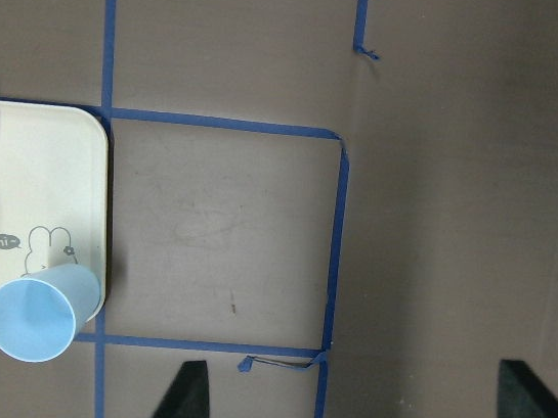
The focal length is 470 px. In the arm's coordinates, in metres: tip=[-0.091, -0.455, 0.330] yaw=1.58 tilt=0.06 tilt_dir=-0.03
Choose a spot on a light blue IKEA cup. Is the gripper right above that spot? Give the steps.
Light blue IKEA cup: pixel (42, 309)
Spot straight below the gripper: (333, 200)
Offset right in the image ≈ -0.277 m
Offset up in the image ≈ -0.089 m
Image right, in the arm's axes = (cos(yaw), sin(yaw)) = (cos(1.58), sin(1.58)) = (-0.009, 1.000)
Image up, in the arm's axes = (-sin(yaw), cos(yaw)) = (-1.000, -0.009)
Move = offset right · image right + offset up · image up = -0.277 · (-0.009, 1.000) + (-0.089) · (-1.000, -0.009) = (0.091, -0.276) m
Target = tip + move = (-0.091, -0.455) + (0.091, -0.276) = (0.000, -0.731) m
Length of the move = √(0.091² + (-0.276)²) = 0.291 m
Lined up (within 0.02 m)? 0.291 ≥ 0.02, so no
